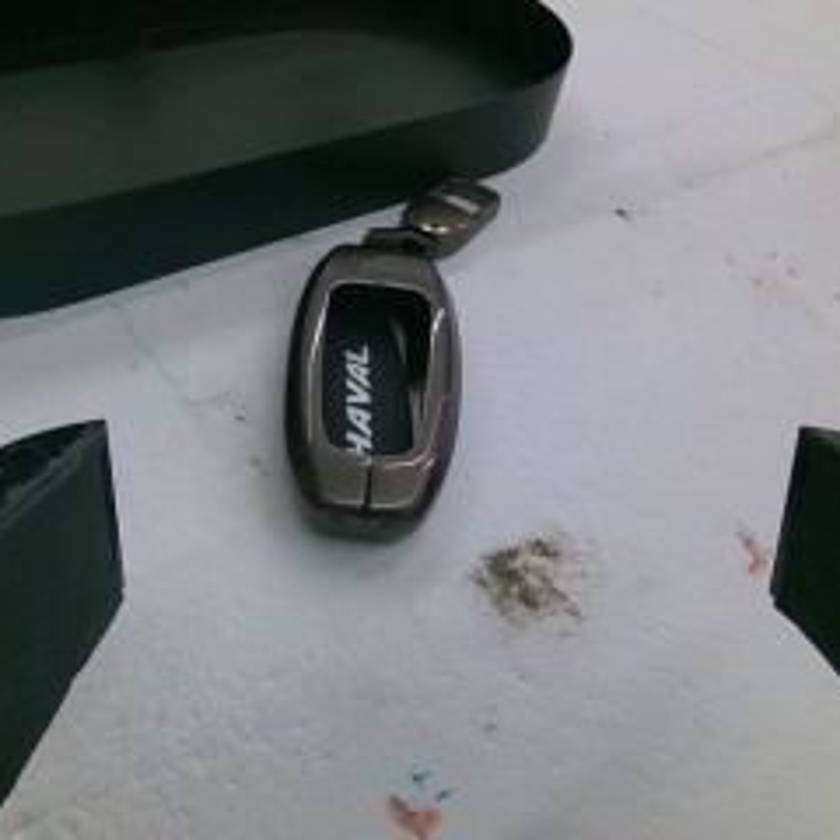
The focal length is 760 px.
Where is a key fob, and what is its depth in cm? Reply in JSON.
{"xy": [372, 344], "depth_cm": 19.3}
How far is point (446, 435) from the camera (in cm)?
17.1
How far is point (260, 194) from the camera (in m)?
0.217
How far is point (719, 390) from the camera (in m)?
0.210
